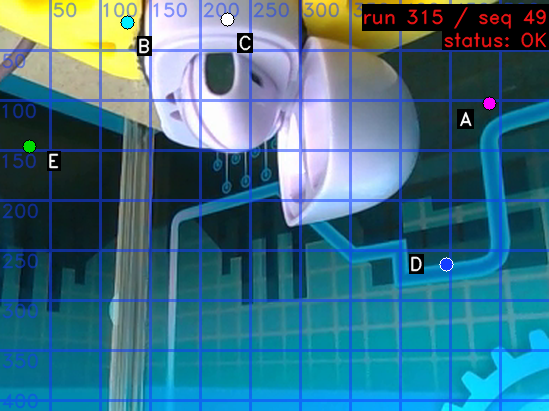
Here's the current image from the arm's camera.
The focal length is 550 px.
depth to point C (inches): 2.5
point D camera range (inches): 22.0
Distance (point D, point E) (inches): 23.3
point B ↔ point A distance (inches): 21.7
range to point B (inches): 2.8
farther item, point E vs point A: point E
